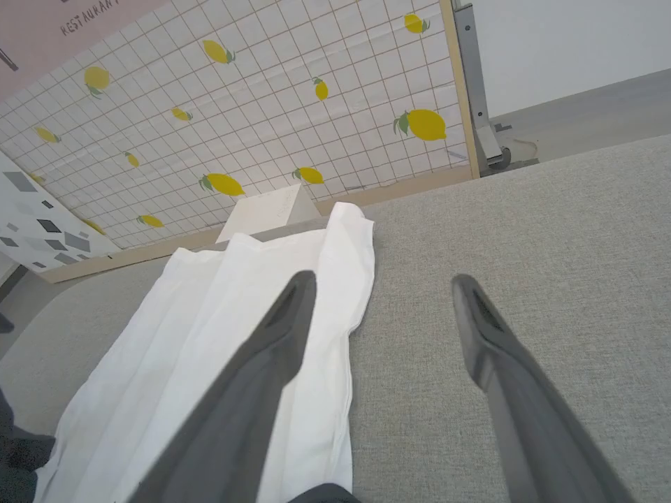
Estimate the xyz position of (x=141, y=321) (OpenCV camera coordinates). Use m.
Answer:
(-0.224, 0.082, 0.424)

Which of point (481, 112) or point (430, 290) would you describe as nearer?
point (430, 290)

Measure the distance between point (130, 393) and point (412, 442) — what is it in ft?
0.90

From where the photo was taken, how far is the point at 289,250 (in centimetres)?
40.3

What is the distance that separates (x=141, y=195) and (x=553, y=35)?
1231mm

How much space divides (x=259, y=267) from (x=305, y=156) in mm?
590

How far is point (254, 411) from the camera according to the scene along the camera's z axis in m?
0.07

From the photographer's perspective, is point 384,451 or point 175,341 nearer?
point 384,451

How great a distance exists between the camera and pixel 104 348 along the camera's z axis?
0.43 meters

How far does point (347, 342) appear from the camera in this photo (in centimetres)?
26.2

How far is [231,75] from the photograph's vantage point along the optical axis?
803 millimetres

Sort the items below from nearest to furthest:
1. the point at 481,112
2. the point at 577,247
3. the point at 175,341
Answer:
the point at 577,247, the point at 175,341, the point at 481,112

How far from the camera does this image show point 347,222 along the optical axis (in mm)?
349

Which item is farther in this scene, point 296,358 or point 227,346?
point 227,346

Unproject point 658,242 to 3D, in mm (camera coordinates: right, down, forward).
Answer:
(233, -7, 222)

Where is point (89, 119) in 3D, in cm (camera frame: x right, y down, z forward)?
(-63.8, -34.6, 94.7)

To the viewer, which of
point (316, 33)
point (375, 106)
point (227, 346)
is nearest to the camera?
point (227, 346)

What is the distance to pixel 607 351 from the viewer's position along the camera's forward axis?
0.621 feet

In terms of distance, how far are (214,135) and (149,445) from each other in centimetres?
80.1

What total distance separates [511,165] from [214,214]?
90.0cm

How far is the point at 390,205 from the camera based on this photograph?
40.7 cm

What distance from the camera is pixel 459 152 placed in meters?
0.83

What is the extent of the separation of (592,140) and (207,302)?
0.97 metres
